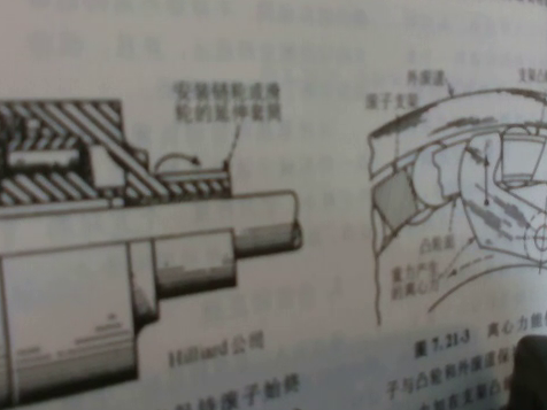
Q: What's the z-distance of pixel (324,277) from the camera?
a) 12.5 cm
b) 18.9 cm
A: a)
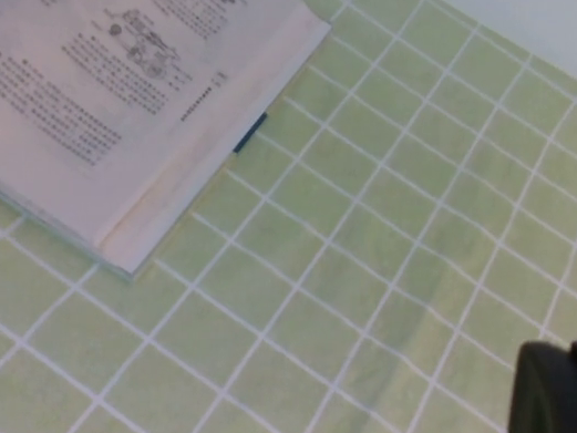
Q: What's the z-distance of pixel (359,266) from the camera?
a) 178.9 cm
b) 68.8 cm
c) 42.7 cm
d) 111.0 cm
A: c)
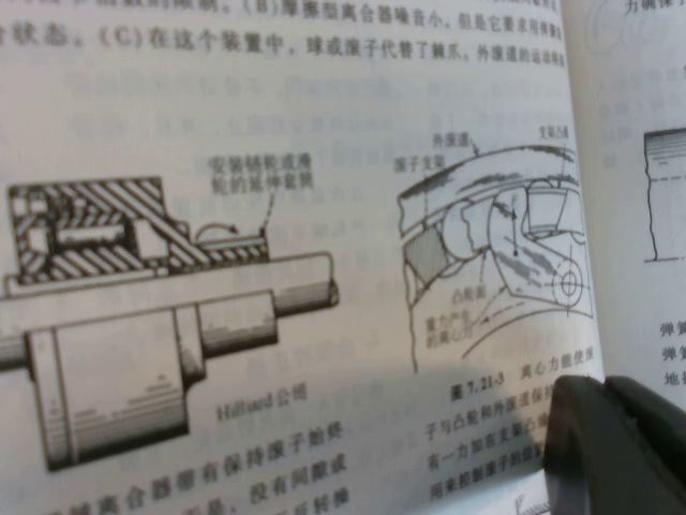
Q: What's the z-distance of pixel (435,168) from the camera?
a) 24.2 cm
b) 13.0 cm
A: b)
